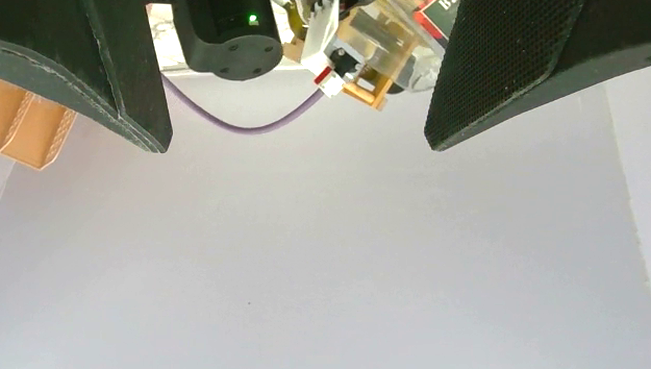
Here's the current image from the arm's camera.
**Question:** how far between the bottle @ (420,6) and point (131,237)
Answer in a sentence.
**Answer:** The distance is about 0.647 metres.

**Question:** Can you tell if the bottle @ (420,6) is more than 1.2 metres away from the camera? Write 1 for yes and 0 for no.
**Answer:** 0

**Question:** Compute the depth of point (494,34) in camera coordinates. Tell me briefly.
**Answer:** Looks like 0.107 metres.

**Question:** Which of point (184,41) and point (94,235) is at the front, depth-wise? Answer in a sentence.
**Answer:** Point (184,41) is nearer the lens.

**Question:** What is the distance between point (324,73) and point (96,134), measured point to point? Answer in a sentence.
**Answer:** I'd say 0.773 metres.

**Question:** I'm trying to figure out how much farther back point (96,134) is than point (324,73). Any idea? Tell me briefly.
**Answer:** Roughly 0.578 metres.

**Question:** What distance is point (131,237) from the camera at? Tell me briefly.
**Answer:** 0.831 metres, roughly.

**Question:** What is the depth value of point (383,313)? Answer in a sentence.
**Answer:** I'd estimate 0.702 metres.

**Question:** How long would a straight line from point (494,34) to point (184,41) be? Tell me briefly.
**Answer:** Straight line: 0.267 metres.

